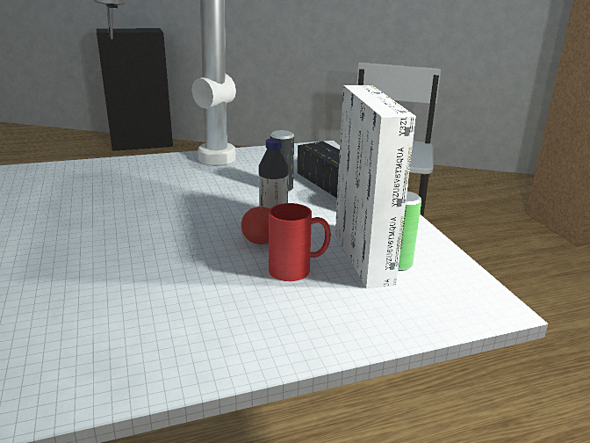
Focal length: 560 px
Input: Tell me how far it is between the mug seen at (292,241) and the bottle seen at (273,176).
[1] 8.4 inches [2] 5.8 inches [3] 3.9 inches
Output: 1
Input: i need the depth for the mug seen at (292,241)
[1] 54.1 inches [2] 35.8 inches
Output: 2
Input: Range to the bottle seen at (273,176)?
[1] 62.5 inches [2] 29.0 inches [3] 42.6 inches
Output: 3
